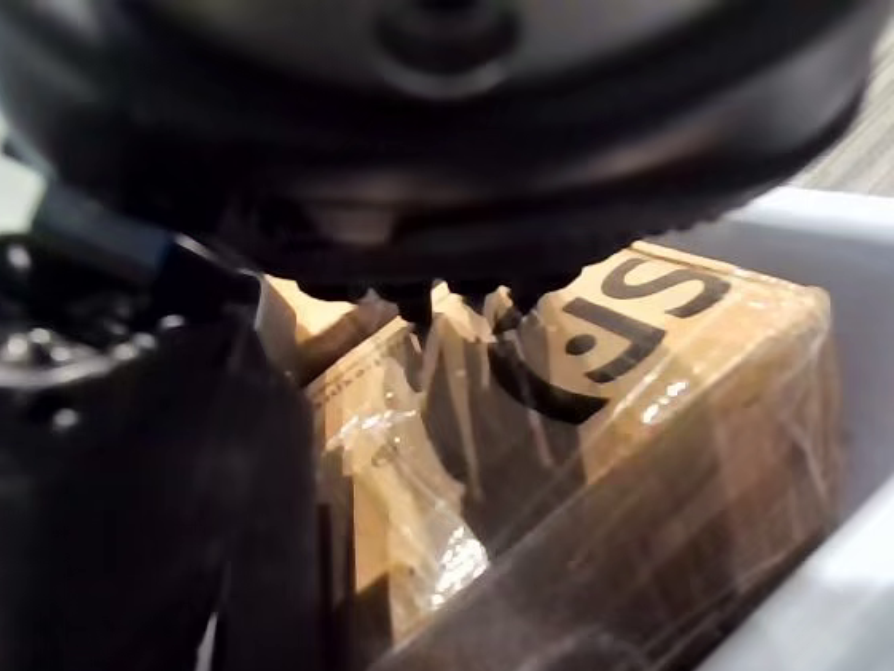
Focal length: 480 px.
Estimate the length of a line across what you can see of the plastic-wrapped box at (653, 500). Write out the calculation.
Physical span ≈ 12.7 cm
Endpoints: (330, 518), (835, 491)
Apparent span = √((835 − 330)² + (518 − 491)²) = 506 px
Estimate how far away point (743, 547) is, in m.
0.115
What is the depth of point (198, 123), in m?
0.046
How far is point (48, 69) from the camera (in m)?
0.045
